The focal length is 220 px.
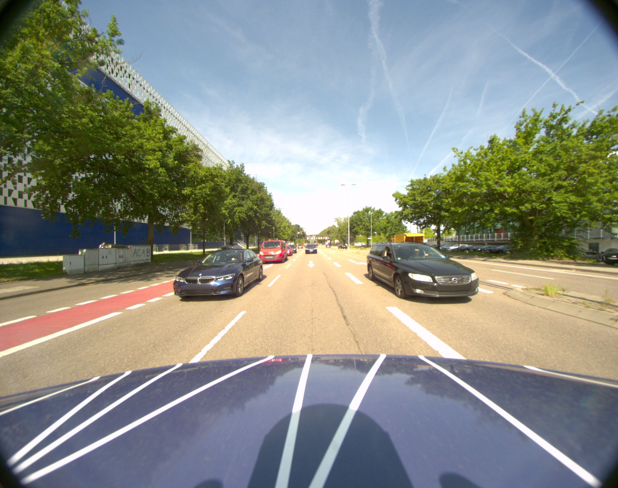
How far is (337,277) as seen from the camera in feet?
33.6

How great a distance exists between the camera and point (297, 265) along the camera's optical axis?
17.0m

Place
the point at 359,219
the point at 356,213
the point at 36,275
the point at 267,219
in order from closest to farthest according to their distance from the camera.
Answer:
1. the point at 36,275
2. the point at 267,219
3. the point at 359,219
4. the point at 356,213

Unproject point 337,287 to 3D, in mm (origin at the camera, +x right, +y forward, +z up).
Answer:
(995, 8051, -1527)

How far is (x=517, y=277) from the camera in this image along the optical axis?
9930 mm

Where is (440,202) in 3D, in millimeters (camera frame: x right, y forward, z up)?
(16427, 27377, 5542)

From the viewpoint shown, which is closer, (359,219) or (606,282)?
(606,282)

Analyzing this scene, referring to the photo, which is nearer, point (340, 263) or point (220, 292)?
point (220, 292)

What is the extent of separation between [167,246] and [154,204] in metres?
22.5

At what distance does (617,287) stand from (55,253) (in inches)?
1657

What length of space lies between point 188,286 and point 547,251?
26.6m

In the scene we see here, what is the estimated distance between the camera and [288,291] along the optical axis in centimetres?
772

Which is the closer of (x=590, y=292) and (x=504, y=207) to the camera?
(x=590, y=292)

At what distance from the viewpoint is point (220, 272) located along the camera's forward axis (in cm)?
634

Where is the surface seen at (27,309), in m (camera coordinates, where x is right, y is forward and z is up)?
(-8.37, 6.42, -1.87)

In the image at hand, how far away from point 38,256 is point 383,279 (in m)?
34.1

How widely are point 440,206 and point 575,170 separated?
14.2 metres

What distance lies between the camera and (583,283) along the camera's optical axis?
27.7 feet

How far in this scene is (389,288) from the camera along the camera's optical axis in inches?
260

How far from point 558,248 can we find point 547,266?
7.39 metres

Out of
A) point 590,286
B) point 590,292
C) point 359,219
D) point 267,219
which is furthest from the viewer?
point 359,219

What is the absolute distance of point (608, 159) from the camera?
15.1 m

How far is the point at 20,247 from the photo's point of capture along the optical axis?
20949 millimetres
